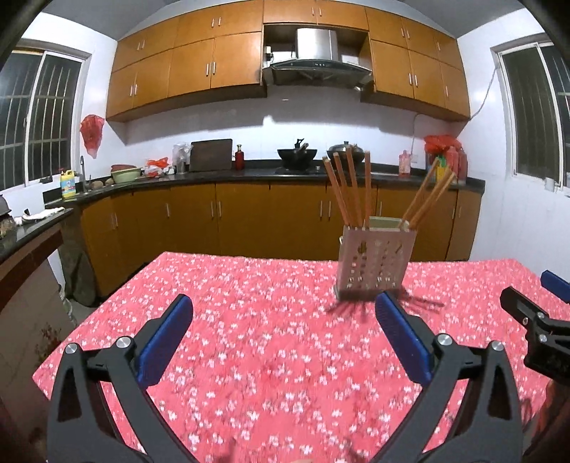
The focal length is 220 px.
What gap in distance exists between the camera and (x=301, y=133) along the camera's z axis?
1857 millimetres

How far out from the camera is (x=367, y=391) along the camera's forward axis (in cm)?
19.8

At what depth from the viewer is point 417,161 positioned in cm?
187.7

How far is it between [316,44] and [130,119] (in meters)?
1.991

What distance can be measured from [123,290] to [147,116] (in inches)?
89.67

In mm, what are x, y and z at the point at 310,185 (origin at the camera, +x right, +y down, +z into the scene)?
(171, -309, 1445)

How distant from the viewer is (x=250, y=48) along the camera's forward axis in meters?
1.288

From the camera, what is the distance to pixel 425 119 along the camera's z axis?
5.702ft

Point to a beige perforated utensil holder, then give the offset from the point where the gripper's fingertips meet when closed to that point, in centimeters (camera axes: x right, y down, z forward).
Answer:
(376, 265), offset (16.0, 2.5, 22.7)

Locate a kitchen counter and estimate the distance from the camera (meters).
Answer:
(249, 175), 1.502 meters

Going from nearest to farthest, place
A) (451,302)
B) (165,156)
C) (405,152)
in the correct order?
(451,302) → (405,152) → (165,156)

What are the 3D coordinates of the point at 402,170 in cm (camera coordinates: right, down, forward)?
(112.8, -58.5, 183.4)

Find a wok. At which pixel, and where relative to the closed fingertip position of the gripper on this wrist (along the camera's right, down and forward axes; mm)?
(297, 153), offset (93, -603, 1406)

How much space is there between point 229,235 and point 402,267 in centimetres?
136.2

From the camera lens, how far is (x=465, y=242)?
1.548 meters

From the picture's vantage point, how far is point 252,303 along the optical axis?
0.376 metres

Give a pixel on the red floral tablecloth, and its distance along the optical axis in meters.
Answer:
(267, 341), 0.289 meters

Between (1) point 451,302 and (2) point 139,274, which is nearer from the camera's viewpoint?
(1) point 451,302

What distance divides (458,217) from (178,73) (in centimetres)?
271.0

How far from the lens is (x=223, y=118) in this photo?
5.986ft

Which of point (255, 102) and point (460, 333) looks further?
point (255, 102)
